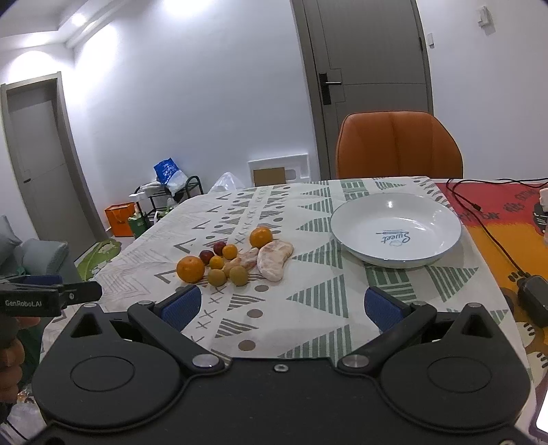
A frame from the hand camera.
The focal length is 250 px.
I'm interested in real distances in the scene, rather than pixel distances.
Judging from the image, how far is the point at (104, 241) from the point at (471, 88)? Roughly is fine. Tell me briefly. The distance is about 340 centimetres.
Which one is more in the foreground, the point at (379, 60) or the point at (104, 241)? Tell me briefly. The point at (379, 60) is nearer the lens.
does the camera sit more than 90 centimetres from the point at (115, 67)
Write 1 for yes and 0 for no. 1
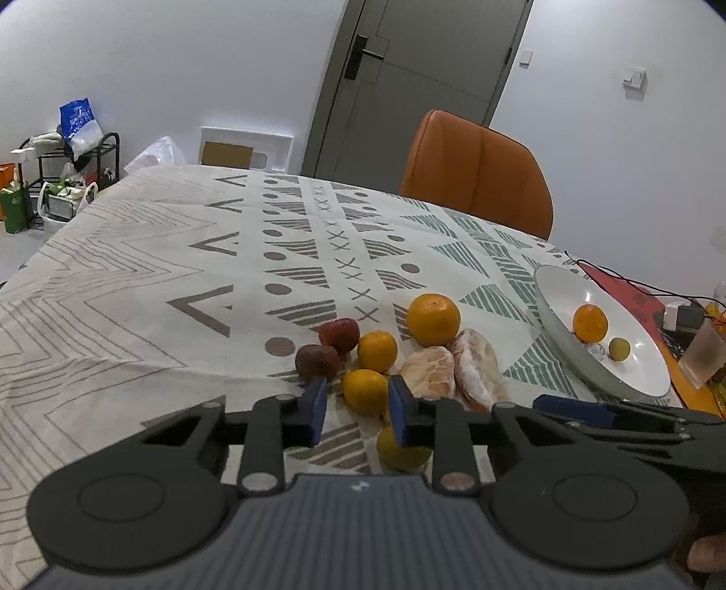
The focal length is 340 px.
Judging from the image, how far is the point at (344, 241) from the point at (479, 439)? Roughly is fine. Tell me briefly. The distance is about 25 centimetres.
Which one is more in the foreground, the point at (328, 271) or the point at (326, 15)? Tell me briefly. The point at (328, 271) is nearer the lens.
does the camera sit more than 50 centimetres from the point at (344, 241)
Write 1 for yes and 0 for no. 0
